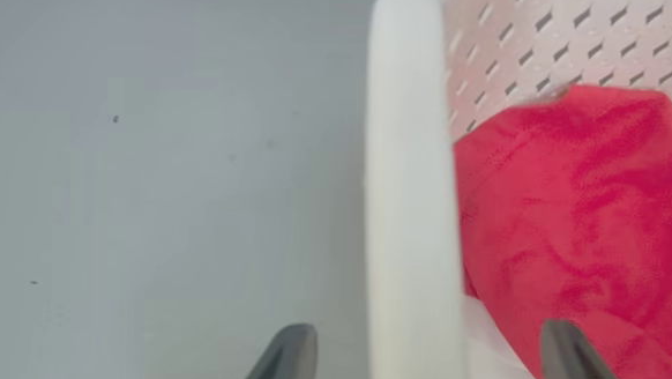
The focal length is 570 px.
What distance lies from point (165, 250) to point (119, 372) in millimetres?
54

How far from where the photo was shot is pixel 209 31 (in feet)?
0.945

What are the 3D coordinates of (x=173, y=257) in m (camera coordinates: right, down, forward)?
(-0.070, 0.030, 0.260)

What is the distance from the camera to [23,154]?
27.4 cm

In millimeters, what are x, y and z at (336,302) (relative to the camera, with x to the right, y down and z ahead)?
(0, 50, 250)

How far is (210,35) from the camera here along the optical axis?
0.287 m

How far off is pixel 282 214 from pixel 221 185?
30mm

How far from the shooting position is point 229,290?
0.255 metres

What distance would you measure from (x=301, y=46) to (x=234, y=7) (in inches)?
1.43

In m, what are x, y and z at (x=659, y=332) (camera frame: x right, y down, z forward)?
(0.115, 0.051, 0.184)

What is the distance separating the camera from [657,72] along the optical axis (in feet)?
0.633

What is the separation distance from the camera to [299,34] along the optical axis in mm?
287

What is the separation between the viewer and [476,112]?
0.200 meters

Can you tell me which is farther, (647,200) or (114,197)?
(114,197)

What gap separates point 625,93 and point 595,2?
0.042 metres

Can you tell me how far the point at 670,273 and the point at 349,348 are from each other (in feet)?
0.440

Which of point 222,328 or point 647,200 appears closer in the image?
point 647,200

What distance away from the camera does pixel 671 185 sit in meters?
0.194

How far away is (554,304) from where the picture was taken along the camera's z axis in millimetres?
188
